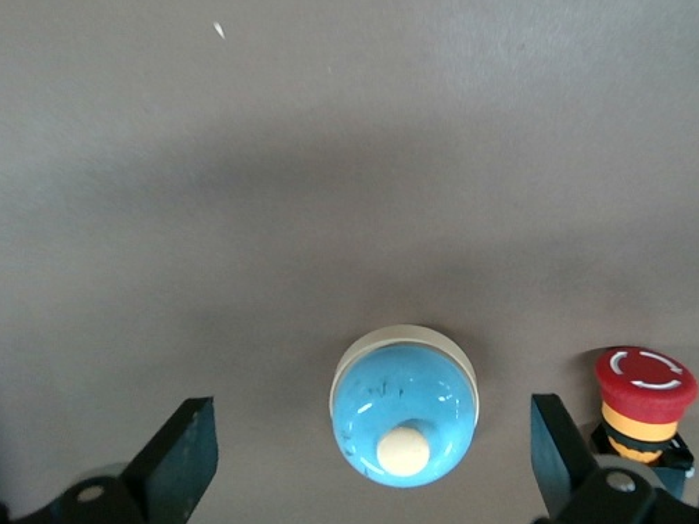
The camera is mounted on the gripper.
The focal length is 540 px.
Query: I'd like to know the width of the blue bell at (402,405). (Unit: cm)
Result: That'd be about 6 centimeters.
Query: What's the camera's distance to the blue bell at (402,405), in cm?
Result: Around 20 centimeters.
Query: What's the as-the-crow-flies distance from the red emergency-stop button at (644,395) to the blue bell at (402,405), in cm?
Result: 9 centimeters
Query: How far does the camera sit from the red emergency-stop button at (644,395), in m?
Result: Depth: 0.20 meters.
